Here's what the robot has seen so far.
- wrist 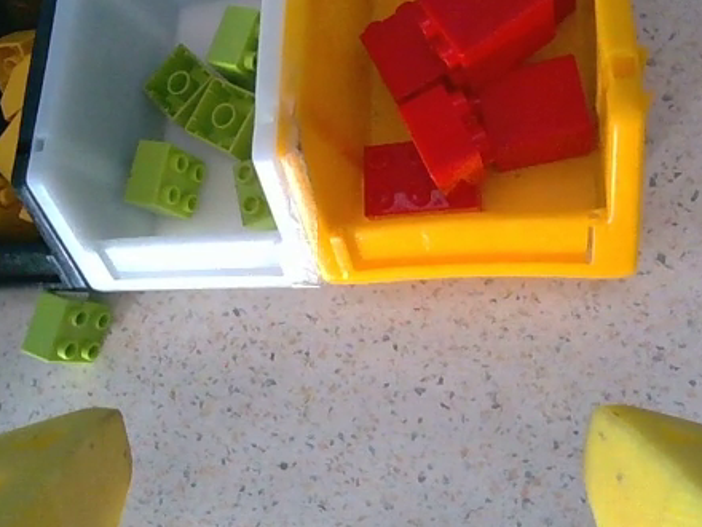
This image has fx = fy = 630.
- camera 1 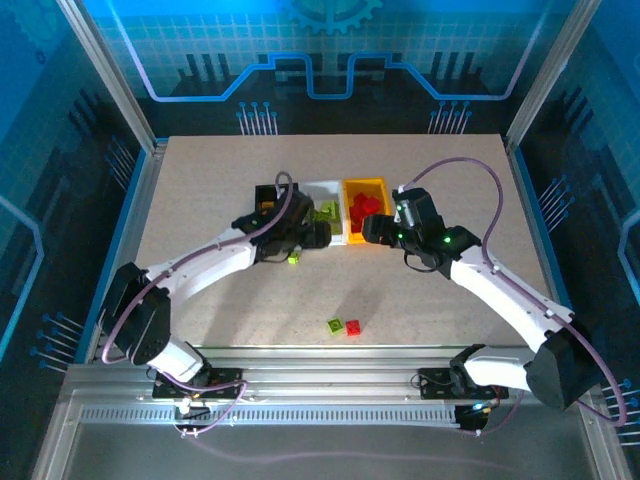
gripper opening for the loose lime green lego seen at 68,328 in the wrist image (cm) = 4
